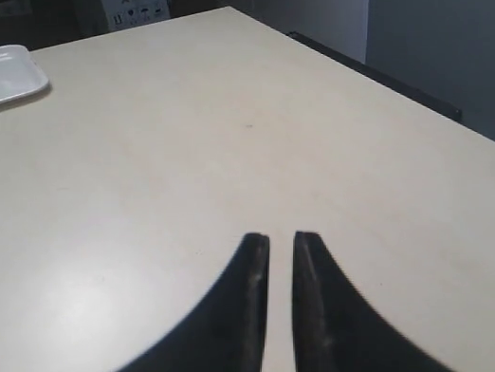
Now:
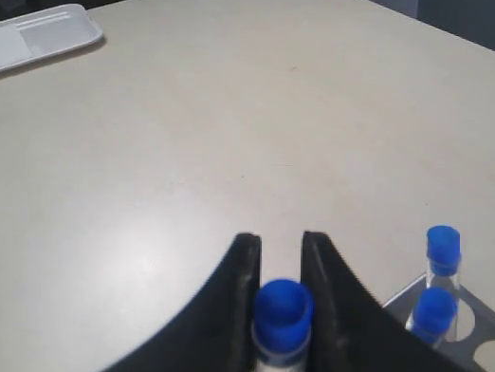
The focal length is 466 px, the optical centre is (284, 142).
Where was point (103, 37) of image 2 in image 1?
[49, 85]
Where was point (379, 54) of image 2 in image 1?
[333, 113]
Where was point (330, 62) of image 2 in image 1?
[285, 120]
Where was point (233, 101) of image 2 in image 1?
[188, 162]
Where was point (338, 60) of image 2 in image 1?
[293, 118]
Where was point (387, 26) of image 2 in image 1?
[339, 82]
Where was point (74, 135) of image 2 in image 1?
[14, 201]
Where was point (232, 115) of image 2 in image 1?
[187, 179]
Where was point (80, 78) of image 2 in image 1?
[22, 132]
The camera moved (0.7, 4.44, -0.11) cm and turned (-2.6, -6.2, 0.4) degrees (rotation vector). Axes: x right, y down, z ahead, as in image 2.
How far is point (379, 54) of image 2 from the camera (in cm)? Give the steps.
In image 1: (333, 113)
Lens distortion: small
Without the rotation = (333, 113) rotated by (2.6, 6.2, -0.4) degrees = (385, 90)
Disparity in y = 90 - 54 = 36 px
Pixels from centre = 90 - 142 = -52 px
Depth = (focal length × move down - pixels from centre × move ahead) / disparity = (466 × 4.44 - (-52) × (-0.11)) / 36 = (2069.04 - 5.72) / 36 = 2063.32 / 36 = 57.3 cm
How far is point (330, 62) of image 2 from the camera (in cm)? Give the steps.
In image 1: (285, 120)
Lens distortion: small
Without the rotation = (285, 120) rotated by (2.6, 6.2, -0.4) degrees = (335, 98)
Disparity in y = 98 - 62 = 36 px
Pixels from centre = 98 - 142 = -44 px
Depth = (focal length × move down - pixels from centre × move ahead) / disparity = (466 × 4.44 - (-44) × (-0.11)) / 36 = (2069.04 - 4.84) / 36 = 2064.2 / 36 = 57.3 cm
